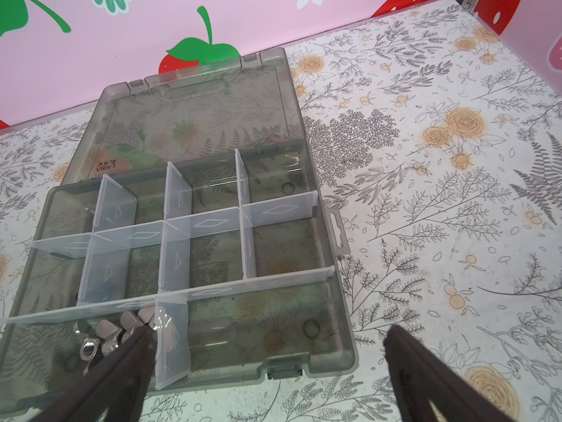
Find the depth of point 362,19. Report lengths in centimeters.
42.5 centimeters
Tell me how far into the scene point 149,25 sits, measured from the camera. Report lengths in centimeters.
34.3 centimeters
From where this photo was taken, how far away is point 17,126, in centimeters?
39.0 centimeters
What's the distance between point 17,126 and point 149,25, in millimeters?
294 millimeters
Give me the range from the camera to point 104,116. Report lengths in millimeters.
363 millimeters
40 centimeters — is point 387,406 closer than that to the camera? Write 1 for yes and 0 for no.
1
